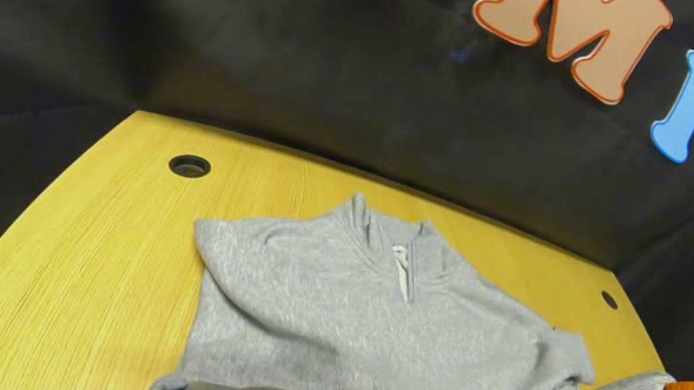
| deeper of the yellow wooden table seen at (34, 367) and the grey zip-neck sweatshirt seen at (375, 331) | the grey zip-neck sweatshirt |
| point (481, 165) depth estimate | 542 mm |
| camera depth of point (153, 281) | 287 mm |
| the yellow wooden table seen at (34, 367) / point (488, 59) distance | 577 mm |
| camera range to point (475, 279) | 434 mm |
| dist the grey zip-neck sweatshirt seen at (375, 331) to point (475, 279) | 179 mm |
